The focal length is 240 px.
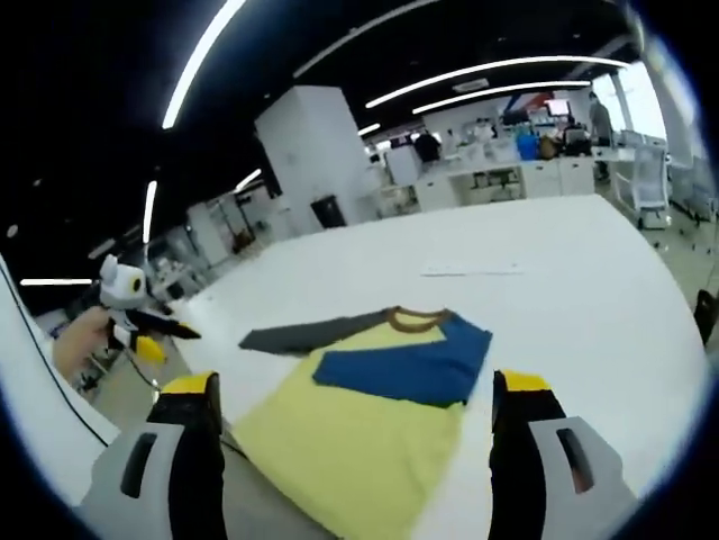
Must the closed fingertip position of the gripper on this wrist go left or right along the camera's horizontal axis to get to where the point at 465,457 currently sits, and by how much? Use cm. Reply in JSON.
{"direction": "right", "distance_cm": 12.2}

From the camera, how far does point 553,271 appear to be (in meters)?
0.41

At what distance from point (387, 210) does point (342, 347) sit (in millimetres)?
3049

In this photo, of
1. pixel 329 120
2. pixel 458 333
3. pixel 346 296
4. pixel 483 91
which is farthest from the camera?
pixel 483 91

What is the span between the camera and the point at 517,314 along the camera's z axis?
0.37m

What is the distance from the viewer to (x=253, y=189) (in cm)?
648.4

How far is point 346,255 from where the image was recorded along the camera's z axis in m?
1.02

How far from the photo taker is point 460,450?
210 mm

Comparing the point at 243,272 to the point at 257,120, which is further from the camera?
the point at 257,120

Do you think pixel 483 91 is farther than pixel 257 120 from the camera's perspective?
Yes

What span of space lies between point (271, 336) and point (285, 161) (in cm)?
316.2

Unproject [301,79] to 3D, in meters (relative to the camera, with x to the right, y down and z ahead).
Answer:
(-0.739, -2.625, 2.440)

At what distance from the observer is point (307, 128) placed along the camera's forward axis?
269.7 centimetres

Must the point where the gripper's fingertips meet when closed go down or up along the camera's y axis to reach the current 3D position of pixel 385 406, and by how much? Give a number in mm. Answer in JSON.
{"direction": "down", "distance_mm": 151}

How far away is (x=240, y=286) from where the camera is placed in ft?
4.10

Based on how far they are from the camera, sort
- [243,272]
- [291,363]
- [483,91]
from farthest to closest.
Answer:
[483,91]
[243,272]
[291,363]

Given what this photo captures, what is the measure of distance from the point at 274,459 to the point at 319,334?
322 mm

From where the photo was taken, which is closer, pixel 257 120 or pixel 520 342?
pixel 520 342

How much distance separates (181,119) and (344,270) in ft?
11.46

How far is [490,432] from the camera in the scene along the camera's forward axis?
0.698 feet

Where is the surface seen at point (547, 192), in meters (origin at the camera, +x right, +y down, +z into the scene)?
(1.783, -0.720, 1.593)

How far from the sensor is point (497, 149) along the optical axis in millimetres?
1824

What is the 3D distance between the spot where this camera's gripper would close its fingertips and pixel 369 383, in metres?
0.28

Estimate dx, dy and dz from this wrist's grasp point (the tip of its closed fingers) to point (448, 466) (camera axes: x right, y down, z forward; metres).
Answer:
(0.100, 0.179, 0.069)

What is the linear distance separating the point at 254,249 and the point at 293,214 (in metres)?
4.04

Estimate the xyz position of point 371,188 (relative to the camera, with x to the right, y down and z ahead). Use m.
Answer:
(0.193, -1.004, 2.803)

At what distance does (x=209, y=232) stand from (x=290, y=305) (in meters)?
6.82
